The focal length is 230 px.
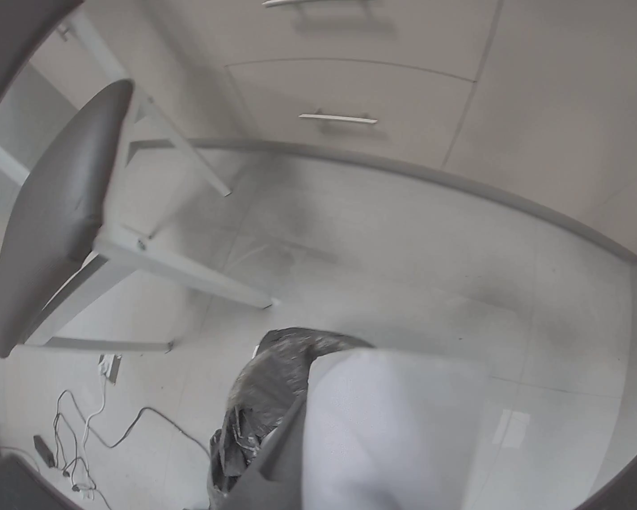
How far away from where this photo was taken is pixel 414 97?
0.332 m

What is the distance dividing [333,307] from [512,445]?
56.7 centimetres

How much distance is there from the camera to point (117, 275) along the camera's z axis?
7.81 inches

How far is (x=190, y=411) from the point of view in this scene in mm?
482

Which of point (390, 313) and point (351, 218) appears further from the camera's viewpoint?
point (351, 218)

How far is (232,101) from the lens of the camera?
469 mm

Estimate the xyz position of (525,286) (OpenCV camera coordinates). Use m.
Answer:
(0.516, 0.070, 0.447)

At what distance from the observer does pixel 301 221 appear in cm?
60.5

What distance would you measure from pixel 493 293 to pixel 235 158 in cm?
85.5

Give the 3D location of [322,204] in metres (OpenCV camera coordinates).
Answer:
(0.010, -0.134, 0.612)

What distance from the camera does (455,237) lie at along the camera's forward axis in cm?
52.1

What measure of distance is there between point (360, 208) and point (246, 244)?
12.42 inches

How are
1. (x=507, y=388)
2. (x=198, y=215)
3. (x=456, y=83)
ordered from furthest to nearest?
(x=198, y=215) → (x=507, y=388) → (x=456, y=83)

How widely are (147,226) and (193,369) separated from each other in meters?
0.527

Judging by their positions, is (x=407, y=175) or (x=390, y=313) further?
(x=407, y=175)

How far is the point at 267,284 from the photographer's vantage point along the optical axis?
0.562m

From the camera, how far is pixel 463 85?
10.71 inches

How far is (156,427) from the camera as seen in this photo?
478mm

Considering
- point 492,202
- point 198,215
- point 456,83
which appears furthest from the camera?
point 198,215

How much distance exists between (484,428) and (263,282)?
0.640 meters

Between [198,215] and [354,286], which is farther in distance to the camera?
[198,215]

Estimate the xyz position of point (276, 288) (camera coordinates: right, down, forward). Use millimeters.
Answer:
(-103, 80, 556)

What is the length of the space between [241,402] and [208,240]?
504mm
